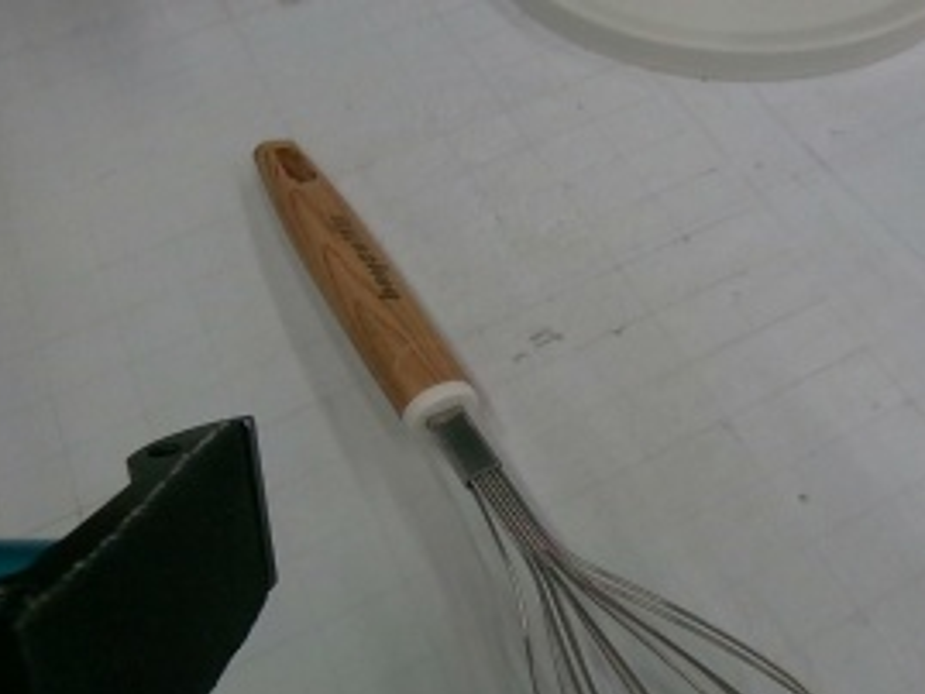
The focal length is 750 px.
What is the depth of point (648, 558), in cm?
18.2
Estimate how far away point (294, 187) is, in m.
0.222
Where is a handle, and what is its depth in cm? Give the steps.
Location: (393, 334)
Opposite edges: (327, 300), (387, 260)
Size in pixels = √((387 − 327)² + (300 − 260)²) = 72 px
True size ≈ 2.0 cm
Depth = focal length × true size / size in pixels = 750 × 2.0 / 72 = 20.8 cm
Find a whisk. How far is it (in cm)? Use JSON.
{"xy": [617, 644], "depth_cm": 17.3}
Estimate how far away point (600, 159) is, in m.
0.244
